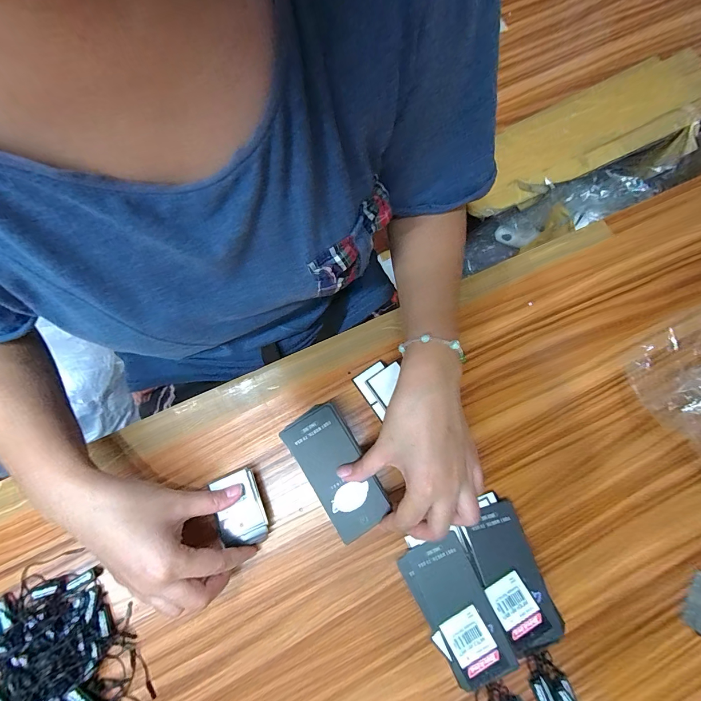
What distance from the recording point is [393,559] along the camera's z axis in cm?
31.3

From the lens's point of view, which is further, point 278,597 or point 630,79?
point 630,79

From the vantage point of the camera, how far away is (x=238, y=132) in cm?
16.5

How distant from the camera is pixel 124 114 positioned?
0.476 ft

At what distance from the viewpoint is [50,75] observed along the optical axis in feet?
0.415

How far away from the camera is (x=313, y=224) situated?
21.2 centimetres

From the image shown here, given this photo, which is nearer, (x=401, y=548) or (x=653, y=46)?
(x=401, y=548)

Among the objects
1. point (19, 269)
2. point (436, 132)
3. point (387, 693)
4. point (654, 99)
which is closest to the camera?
point (19, 269)

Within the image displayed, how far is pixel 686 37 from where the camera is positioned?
484 millimetres

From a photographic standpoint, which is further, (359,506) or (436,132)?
(359,506)

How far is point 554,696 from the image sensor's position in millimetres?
286

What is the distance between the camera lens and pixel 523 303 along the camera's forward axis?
0.390m

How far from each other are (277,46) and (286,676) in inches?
17.06

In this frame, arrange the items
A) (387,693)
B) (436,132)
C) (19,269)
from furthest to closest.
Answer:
1. (387,693)
2. (436,132)
3. (19,269)

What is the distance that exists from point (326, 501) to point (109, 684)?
235 millimetres

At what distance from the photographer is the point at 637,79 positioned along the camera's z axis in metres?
0.459

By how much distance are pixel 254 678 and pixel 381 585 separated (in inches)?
5.09

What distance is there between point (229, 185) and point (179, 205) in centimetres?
3.0

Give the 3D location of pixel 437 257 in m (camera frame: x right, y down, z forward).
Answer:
(0.079, -0.085, 0.310)

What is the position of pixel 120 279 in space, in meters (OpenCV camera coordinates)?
(-0.138, -0.042, 0.203)

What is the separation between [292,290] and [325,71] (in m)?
0.136

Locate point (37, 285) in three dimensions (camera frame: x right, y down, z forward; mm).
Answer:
(-174, -36, 189)

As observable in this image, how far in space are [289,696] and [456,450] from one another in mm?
258
